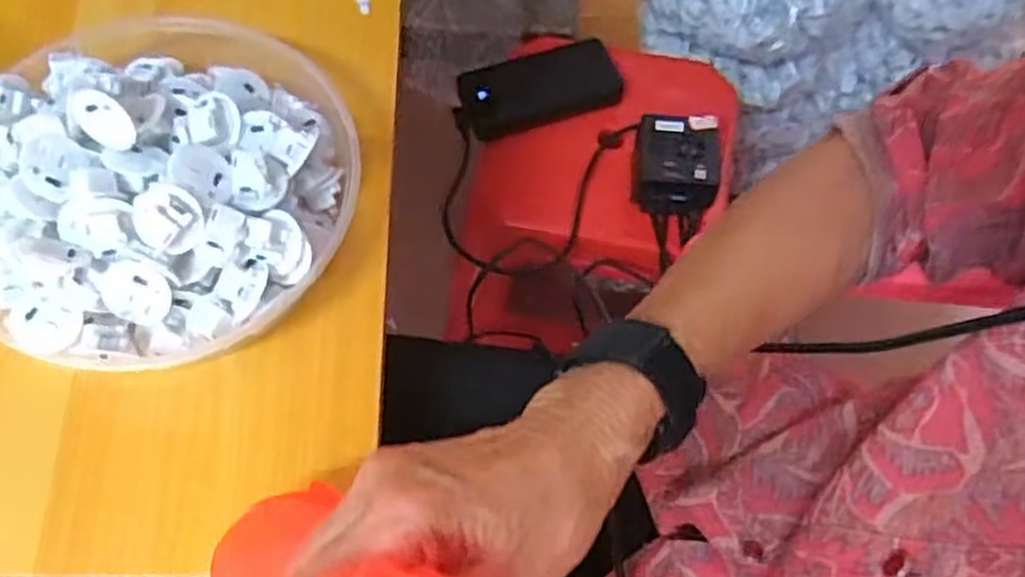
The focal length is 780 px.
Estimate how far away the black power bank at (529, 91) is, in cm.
78.6
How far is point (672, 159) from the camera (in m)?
0.707
